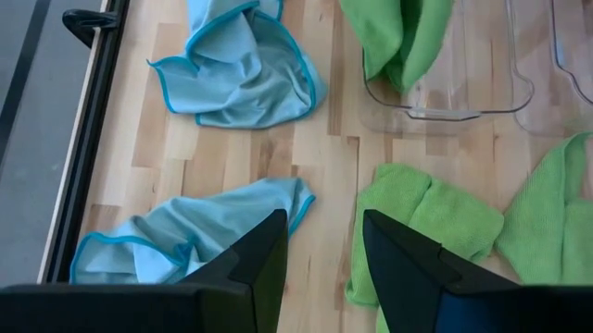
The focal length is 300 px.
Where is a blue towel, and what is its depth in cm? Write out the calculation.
Pixel: (242, 80)
Endpoints: (150, 64), (311, 64)
Apparent size = 311 - 150 = 161 px
Actual size ≈ 22.1 cm
Distance = focal length · actual size / apparent size = 300 · 22.1 / 161 = 41.2 cm
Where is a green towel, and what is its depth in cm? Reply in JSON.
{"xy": [398, 26], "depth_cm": 32.3}
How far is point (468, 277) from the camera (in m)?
0.06
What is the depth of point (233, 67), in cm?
39.2
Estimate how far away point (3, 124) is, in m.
1.39
